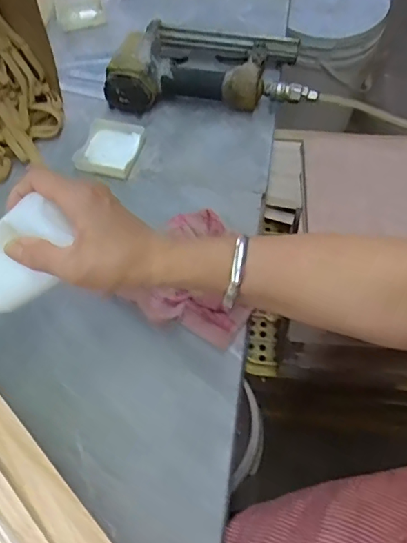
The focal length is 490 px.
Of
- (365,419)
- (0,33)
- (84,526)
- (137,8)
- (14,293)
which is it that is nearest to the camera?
(84,526)

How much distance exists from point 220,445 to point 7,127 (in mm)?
445

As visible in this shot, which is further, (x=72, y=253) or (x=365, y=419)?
(x=365, y=419)

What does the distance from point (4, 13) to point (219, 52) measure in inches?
10.86

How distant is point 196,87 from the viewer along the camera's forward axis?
627 mm

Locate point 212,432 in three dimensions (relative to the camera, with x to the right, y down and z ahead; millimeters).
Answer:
(7, 144, 444)

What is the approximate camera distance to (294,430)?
3.543 feet

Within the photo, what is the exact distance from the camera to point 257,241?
1.260 feet

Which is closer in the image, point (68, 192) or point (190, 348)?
point (68, 192)

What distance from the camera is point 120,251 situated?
1.189 feet

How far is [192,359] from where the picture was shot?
477 mm

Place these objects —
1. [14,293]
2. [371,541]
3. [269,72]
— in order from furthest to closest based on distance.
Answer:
1. [269,72]
2. [371,541]
3. [14,293]

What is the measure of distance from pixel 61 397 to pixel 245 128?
0.39 metres

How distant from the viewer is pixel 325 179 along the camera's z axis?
587 mm

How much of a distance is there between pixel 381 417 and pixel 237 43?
2.530 ft

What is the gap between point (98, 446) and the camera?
446mm

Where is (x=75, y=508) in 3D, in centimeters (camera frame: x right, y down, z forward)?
(-8.9, 16.4, 34.1)

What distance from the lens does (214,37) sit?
0.66 metres

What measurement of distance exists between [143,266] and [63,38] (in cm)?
51.2

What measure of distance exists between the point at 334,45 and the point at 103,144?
783 millimetres

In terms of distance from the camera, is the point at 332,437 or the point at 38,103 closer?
the point at 38,103

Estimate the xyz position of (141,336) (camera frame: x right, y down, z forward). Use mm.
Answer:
(-63, 65, 491)

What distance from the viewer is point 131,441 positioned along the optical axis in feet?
1.48
